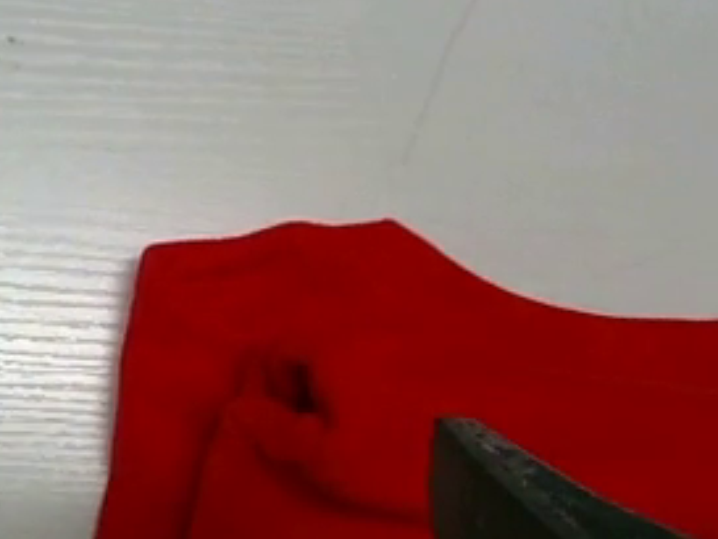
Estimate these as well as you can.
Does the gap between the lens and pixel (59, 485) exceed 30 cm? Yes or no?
no

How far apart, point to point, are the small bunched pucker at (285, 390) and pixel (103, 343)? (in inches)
1.9

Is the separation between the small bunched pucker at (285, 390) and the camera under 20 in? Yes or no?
yes

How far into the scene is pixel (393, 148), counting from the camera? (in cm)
29.6

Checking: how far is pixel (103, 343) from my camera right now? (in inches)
10.2

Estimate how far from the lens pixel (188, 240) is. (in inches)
10.7

